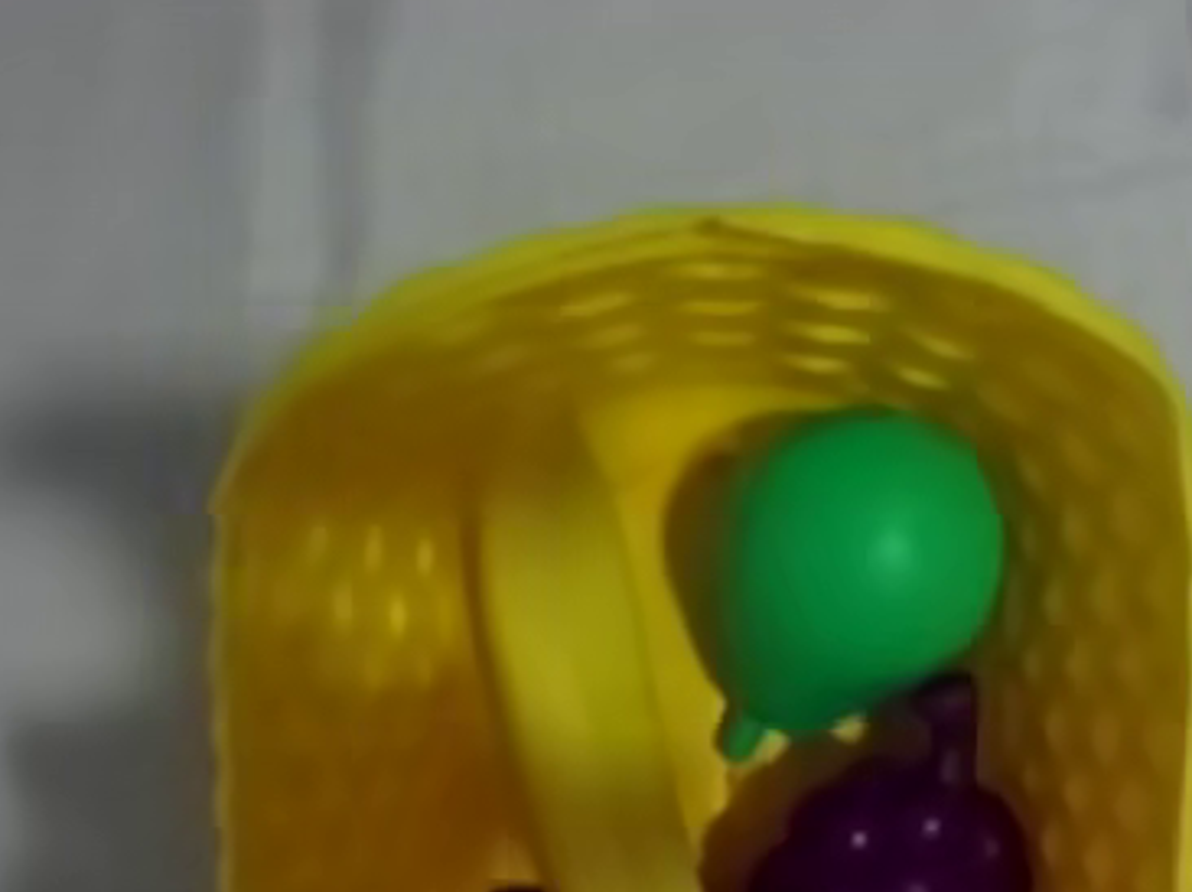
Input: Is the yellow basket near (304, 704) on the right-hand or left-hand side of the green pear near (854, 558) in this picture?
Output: left
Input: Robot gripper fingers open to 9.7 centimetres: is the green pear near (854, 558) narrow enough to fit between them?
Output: yes
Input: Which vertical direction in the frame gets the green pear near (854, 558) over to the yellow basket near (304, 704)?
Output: down
